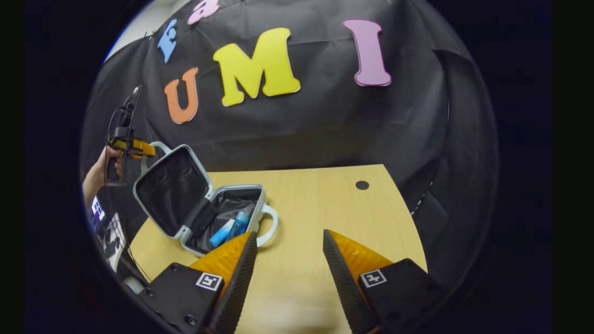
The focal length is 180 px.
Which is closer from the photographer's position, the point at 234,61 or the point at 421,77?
the point at 421,77

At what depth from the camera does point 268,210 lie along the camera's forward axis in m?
0.50

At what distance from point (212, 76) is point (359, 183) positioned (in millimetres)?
811

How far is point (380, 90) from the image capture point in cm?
53.0

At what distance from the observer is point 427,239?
73.7 cm

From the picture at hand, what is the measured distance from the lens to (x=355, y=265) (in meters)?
0.09

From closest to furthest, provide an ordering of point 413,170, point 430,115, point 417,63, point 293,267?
point 293,267, point 417,63, point 430,115, point 413,170

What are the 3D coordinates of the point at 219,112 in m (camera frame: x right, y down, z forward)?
(-0.351, -0.279, 0.700)

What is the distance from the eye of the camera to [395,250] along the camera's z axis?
1.117 feet

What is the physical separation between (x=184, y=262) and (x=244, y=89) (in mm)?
755

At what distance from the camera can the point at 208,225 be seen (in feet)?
1.68

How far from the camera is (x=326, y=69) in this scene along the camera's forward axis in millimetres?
528

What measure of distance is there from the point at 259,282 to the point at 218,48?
3.226ft

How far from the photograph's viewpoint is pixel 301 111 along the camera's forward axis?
631mm

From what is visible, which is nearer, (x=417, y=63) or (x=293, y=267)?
(x=293, y=267)

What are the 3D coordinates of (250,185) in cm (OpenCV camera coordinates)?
(-16.2, 7.2, 58.5)

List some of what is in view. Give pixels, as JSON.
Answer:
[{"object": "open suitcase", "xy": [195, 203]}]

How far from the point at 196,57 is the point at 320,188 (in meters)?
0.90
